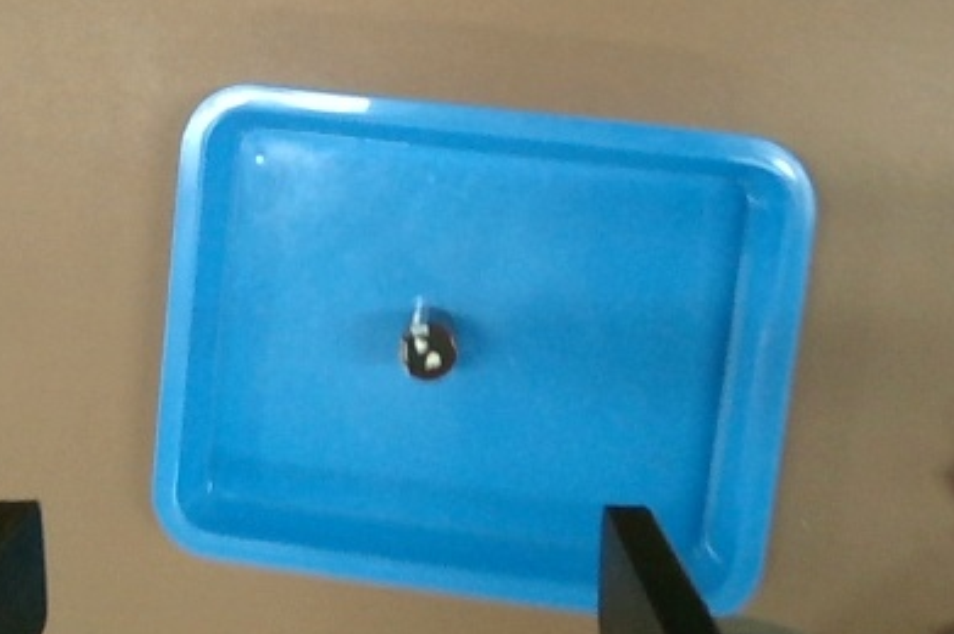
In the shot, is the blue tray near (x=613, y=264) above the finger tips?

Yes.

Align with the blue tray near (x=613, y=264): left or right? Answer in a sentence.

With respect to the fingers, the blue tray near (x=613, y=264) is located on the right.

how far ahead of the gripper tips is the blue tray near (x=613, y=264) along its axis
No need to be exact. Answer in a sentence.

The forward distance from the fingertips along the approach axis to the blue tray near (x=613, y=264) is 36 cm.

